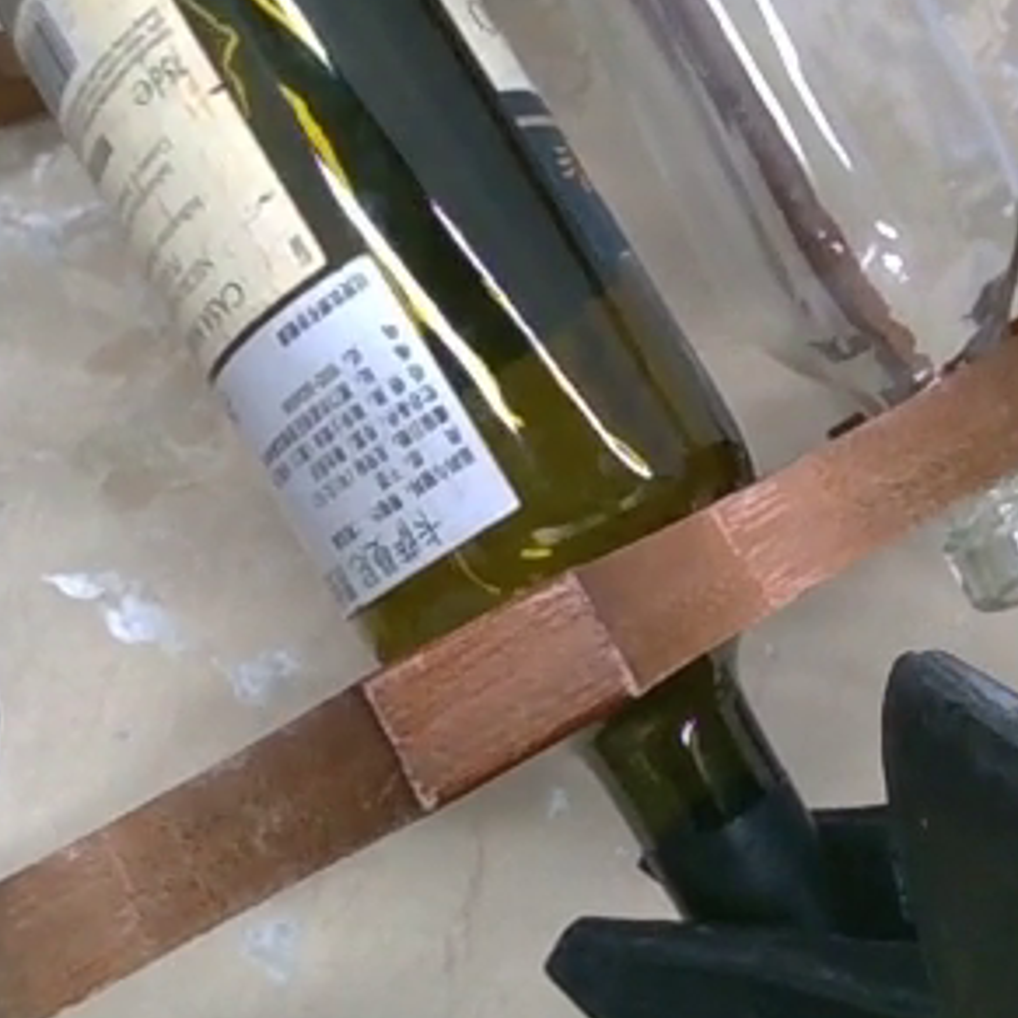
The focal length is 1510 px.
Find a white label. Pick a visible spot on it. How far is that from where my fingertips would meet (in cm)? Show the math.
Where the fingertips would meet: pixel (426, 689), depth ≈ 14.8 cm
White label: pixel (355, 421), depth ≈ 22.9 cm
Ahead = object depth - fingertip depth = 22.9 - 14.8 = 8.1 cm
Right of the fingertips ≈ -1.5 cm
Down from the fingertips ≈ -2.7 cm
Distance = √(ahead² + right² + down²) = √(8.1² + (-1.5)² + (-2.7)²) = 8.7 cm
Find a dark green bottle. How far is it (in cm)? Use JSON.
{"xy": [425, 330], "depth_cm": 23.0}
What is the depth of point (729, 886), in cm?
24.3
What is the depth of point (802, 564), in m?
0.187
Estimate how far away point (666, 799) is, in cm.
24.4
